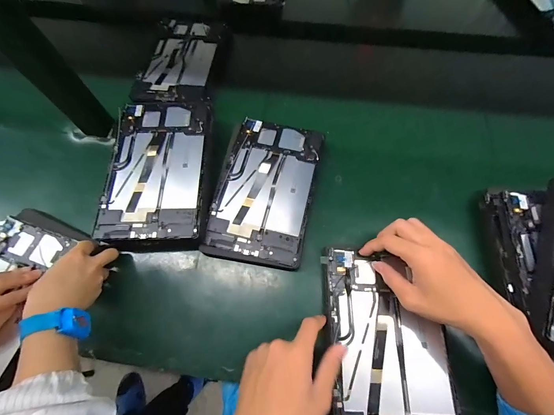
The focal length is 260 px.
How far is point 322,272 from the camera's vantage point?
0.404 meters

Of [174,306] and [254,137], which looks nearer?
[174,306]

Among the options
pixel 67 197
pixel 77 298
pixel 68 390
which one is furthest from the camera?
pixel 67 197

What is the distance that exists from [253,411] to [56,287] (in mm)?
257

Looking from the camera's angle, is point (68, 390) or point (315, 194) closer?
point (68, 390)

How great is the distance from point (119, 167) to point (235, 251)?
22.7cm

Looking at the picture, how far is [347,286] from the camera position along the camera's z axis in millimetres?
362

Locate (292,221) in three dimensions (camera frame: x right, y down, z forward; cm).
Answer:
(2.3, 2.2, 40.3)

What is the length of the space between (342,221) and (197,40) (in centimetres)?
49.9

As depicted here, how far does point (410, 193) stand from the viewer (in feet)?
1.454

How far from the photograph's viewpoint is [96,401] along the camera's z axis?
0.249 meters

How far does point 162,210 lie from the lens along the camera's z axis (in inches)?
14.99

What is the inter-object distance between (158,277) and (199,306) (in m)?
0.081

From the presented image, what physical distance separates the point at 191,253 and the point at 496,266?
0.454 m

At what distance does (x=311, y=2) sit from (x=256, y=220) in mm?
919

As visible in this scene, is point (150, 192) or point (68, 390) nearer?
point (68, 390)

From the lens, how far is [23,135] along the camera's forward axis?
496 mm

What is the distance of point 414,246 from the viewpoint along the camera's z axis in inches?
12.56

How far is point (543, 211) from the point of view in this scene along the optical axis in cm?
38.0

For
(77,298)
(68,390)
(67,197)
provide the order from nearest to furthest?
(68,390)
(77,298)
(67,197)

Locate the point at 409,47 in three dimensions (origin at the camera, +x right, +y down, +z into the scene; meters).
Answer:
(0.308, -0.372, 0.610)

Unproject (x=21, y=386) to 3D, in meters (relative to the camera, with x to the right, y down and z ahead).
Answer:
(-0.217, 0.152, 0.221)

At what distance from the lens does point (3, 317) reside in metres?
0.358
